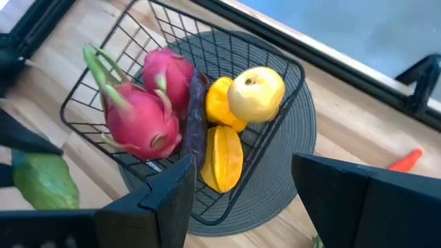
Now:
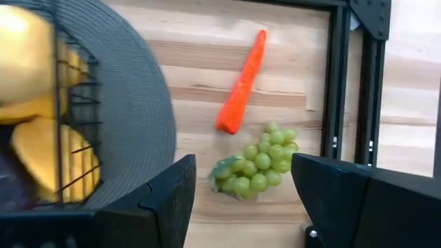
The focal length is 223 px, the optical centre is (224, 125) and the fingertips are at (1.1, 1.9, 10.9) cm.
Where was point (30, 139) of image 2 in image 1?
[220, 139]
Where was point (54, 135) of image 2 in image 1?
[233, 142]
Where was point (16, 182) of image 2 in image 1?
[203, 160]
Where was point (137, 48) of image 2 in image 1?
[307, 114]
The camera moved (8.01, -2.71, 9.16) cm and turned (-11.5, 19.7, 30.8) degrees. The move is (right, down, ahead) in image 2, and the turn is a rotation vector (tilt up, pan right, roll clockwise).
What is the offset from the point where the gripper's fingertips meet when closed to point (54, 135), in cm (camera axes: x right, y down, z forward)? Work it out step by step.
Same point in image 1: (233, 142)
Lens distortion: small
Without the rotation = (233, 142) rotated by (11.5, -19.7, -30.8) degrees = (153, 112)
Disparity in x = 153 - 54 = 99 px
Pixels from centre = 153 - 224 = -71 px
Depth = (focal length * move right - pixels from centre * move ahead) / disparity = (223 * 8.01 - (-71) * 9.16) / 99 = (1786.23 - (-650.36)) / 99 = 2436.59 / 99 = 24.6 cm
Right of the camera: about -19.1 cm
Down from the camera: about 1.2 cm
From the fingertips = (right, down, depth) - fingertips = (-19.1, 1.2, 24.6) - (1.1, 1.9, 10.9) = (-20.2, -0.7, 13.7) cm
Between the fingers? no
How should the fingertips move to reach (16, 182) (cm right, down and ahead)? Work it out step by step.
Same point in image 1: (203, 160)
Lens distortion: small
Without the rotation = (203, 160) rotated by (11.5, -19.7, -30.8) degrees = (136, 145)
Disparity in x = 136 - 16 = 120 px
Pixels from centre = 136 - 224 = -88 px
Depth = (focal length * move right - pixels from centre * move ahead) / disparity = (223 * 8.01 - (-88) * 9.16) / 120 = (1786.23 - (-806.08)) / 120 = 2592.31 / 120 = 21.6 cm
Right of the camera: about -20.4 cm
Down from the camera: about 5.6 cm
From the fingertips = (right, down, depth) - fingertips = (-20.4, 5.6, 21.6) - (1.1, 1.9, 10.9) = (-21.5, 3.7, 10.7) cm
Between the fingers? no
